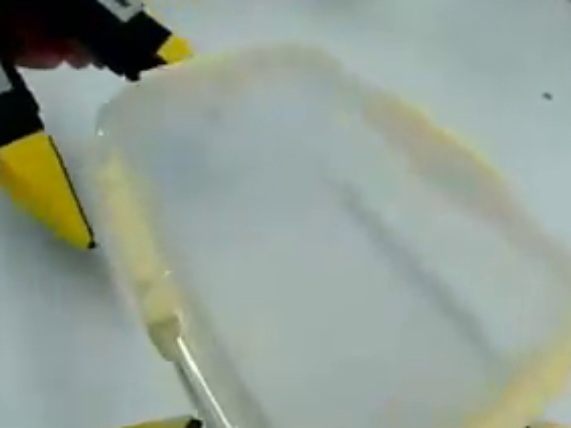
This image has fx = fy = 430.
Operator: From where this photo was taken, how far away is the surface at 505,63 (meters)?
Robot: It's roughly 0.375 m from the lens.
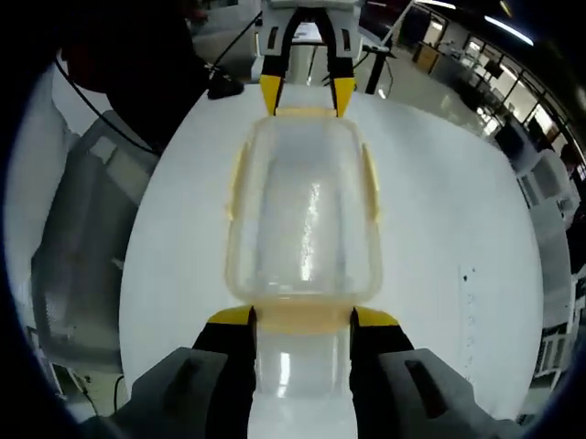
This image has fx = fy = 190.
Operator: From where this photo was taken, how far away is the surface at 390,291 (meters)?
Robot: It's roughly 0.232 m from the lens.
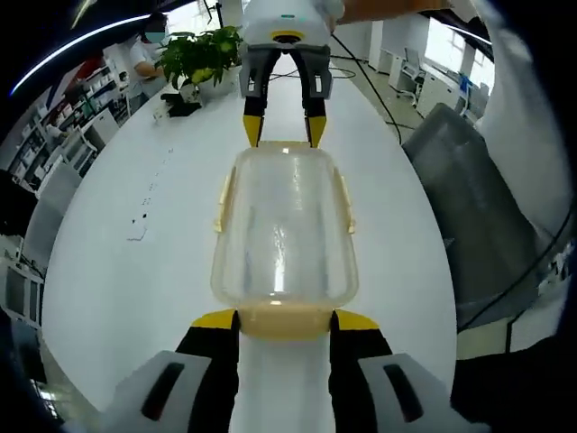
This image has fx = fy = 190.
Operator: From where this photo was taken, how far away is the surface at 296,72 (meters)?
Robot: It's roughly 0.701 m from the lens.
